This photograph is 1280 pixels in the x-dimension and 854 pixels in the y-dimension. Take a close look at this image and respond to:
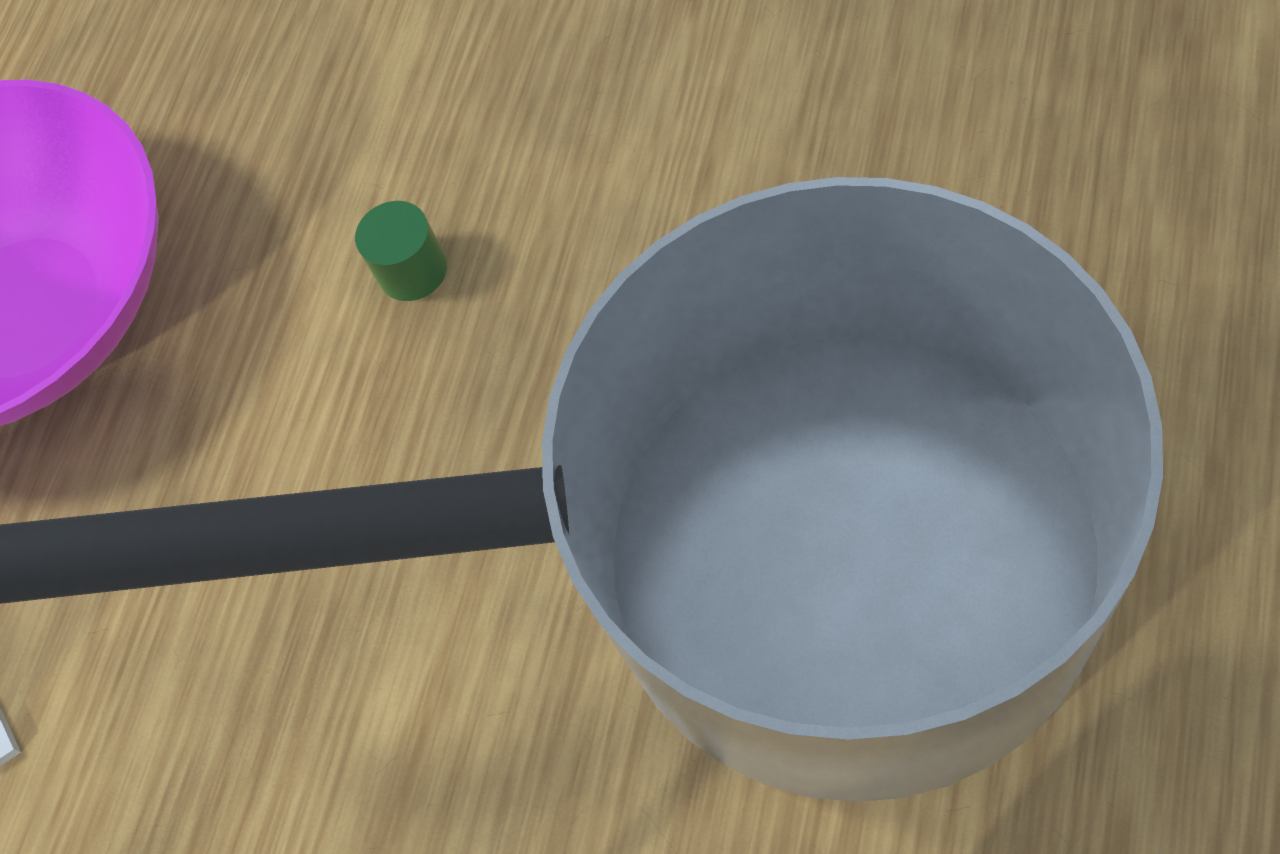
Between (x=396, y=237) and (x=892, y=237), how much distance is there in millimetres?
187

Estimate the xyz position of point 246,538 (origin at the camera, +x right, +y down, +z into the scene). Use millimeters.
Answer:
(-108, 31, 407)

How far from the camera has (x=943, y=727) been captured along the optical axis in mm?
373

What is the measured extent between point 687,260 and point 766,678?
0.136 meters

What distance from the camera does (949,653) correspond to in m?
0.470

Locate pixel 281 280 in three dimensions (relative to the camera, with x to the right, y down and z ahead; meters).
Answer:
(-0.140, -0.057, 0.575)

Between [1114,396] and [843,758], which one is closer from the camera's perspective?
[843,758]

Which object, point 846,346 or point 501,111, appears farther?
point 501,111

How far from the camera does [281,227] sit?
0.586 meters

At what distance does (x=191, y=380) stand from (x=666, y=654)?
0.216 metres

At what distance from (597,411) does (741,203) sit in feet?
0.257

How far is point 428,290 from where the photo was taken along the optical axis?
1.836 ft

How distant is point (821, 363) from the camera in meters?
0.520

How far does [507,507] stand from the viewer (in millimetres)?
413

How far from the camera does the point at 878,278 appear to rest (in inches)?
19.14

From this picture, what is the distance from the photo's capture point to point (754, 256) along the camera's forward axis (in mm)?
471

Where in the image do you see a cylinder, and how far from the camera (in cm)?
(401,250), 54.0 cm
